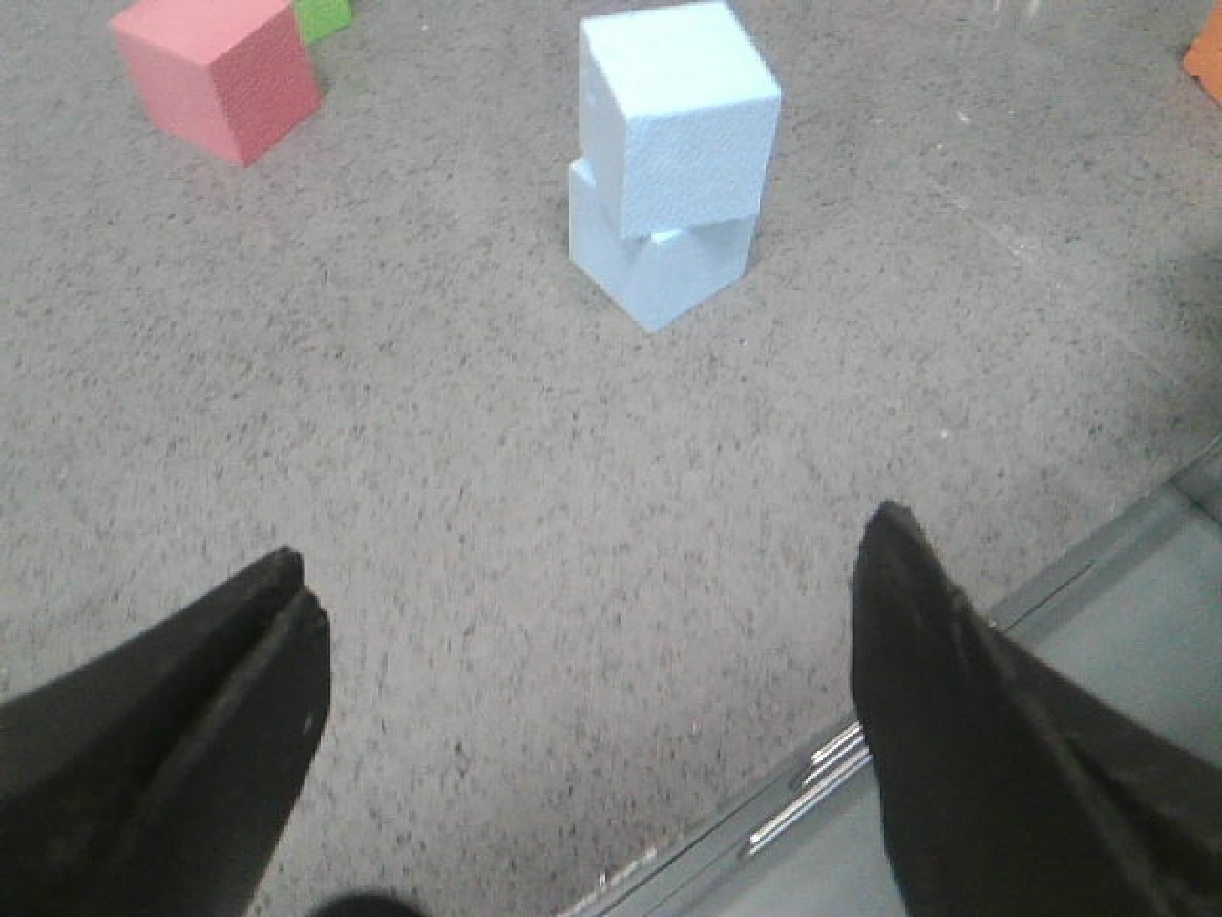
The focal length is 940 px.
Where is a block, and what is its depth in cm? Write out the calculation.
Position in the image: (222, 75)
Edge pixels: (142, 103), (298, 40)
Apparent span = sqrt((298 - 142)^2 + (103 - 40)^2) = 168 px
True span: about 8.4 cm
Distance from the camera = focal length * true span / apparent span = 940 * 8.4 / 168 = 47.0 cm
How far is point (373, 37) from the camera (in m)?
0.538
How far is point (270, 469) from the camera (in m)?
0.375
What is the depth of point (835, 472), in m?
0.385
